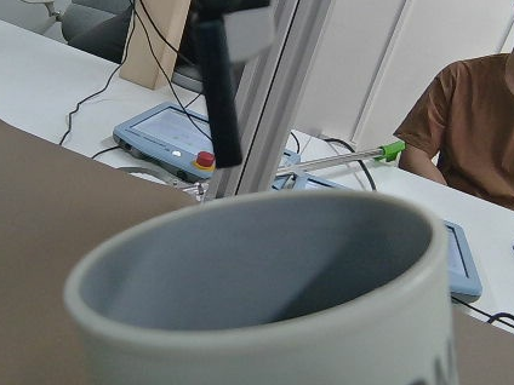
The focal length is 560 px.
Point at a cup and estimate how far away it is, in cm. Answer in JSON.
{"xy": [272, 308], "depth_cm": 16.1}
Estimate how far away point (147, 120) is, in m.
1.02
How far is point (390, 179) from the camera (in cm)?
118.6
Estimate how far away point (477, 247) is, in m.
0.99
